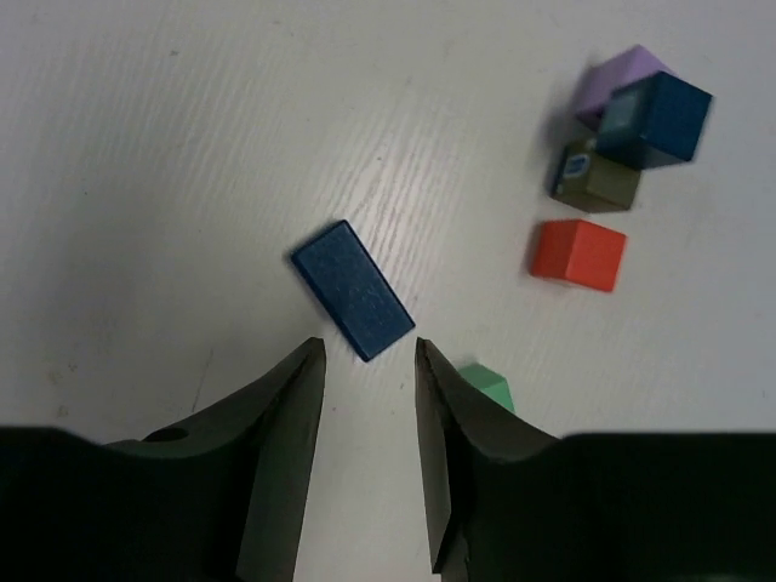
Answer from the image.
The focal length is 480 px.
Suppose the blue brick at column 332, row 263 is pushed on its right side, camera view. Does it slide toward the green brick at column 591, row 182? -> No
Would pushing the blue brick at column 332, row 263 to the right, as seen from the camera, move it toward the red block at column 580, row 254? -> Yes
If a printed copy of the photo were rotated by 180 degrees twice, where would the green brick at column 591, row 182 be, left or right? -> Right
